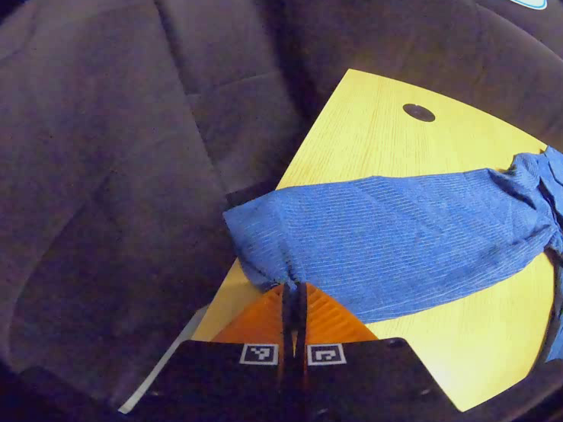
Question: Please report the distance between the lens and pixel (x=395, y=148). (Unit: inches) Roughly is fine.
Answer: 11 in, roughly.

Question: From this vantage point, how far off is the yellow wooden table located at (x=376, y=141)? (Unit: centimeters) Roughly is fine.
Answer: Close to 30 cm.

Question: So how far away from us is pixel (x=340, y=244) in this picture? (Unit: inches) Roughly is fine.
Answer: Estimated at 8 in.

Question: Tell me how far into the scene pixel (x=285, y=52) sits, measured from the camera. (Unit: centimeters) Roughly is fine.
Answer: Somewhere near 43 cm.

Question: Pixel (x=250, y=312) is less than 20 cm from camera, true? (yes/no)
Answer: yes

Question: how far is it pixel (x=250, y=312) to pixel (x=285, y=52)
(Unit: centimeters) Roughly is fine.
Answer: About 55 cm apart.

